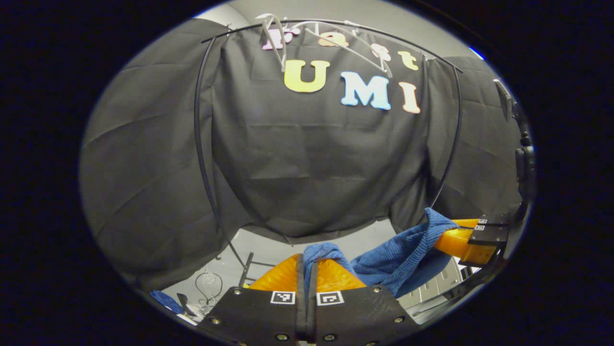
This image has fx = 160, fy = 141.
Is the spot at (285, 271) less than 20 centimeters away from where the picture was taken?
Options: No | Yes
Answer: Yes
